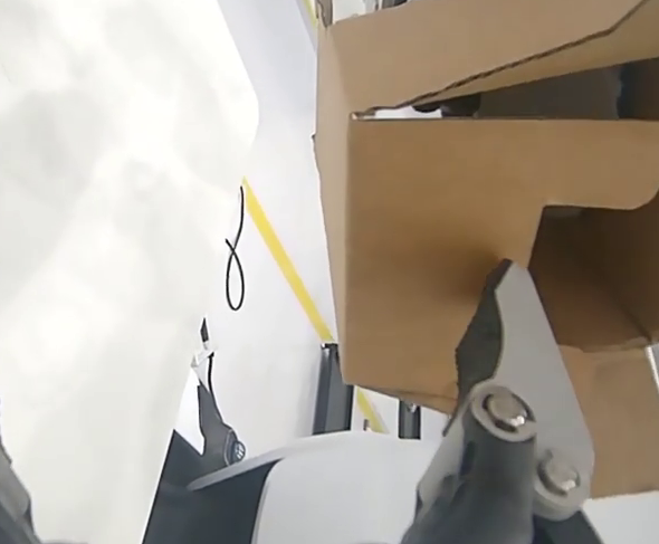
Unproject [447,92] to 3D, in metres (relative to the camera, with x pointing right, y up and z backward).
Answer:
(0.023, 0.035, -0.107)

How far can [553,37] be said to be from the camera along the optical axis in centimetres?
10.6

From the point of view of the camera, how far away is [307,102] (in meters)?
2.891

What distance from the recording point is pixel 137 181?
1.413ft

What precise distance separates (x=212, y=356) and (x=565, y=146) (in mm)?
1571

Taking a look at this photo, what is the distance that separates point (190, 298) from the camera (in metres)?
0.506

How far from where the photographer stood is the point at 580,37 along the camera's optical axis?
4.05 inches

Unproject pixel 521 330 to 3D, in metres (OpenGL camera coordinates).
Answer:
(0.036, -0.011, -0.111)

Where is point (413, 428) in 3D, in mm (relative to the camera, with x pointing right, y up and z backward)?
(349, -661, -2413)

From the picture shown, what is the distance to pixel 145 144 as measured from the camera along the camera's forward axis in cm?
44.3

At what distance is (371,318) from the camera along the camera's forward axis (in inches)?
5.56

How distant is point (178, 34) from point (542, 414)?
20.45 inches

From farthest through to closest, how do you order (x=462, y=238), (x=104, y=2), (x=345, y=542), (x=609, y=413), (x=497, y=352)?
(x=345, y=542)
(x=104, y=2)
(x=609, y=413)
(x=462, y=238)
(x=497, y=352)

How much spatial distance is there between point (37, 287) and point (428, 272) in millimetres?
277

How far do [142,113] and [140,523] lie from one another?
33.6 centimetres

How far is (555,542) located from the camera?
85 millimetres

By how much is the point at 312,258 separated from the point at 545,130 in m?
2.518

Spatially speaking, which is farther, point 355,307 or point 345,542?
point 345,542

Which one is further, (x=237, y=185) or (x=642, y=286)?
(x=237, y=185)

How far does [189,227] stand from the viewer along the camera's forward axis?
51.0cm

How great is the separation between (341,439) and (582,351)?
1.583 feet

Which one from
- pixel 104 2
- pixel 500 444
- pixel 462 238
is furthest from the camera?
pixel 104 2

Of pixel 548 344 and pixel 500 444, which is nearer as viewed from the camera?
pixel 500 444
